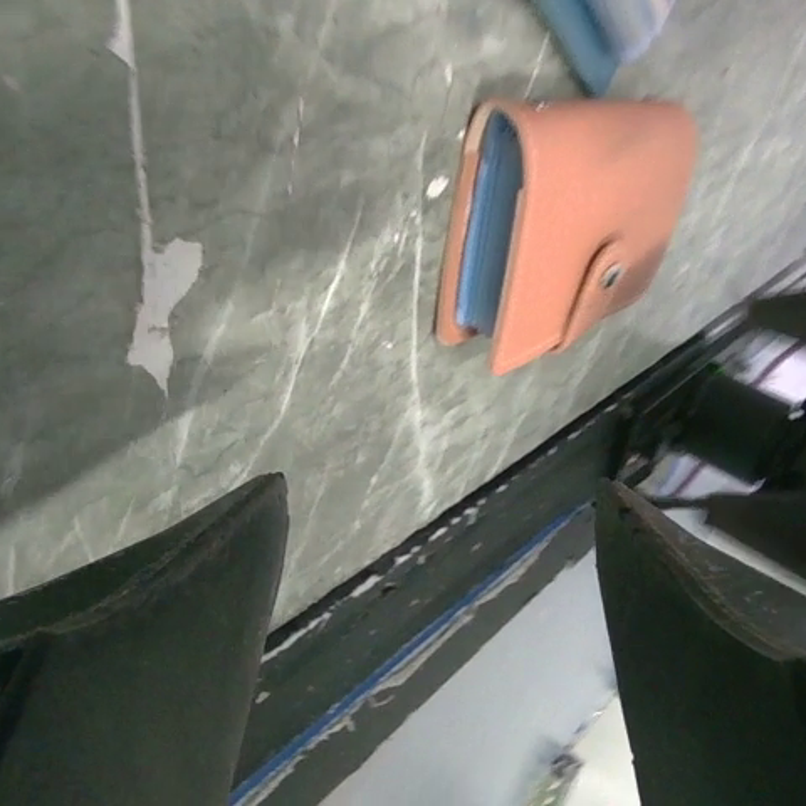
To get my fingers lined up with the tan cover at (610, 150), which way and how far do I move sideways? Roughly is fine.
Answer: right 5 cm
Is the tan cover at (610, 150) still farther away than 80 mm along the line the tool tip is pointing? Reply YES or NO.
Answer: YES
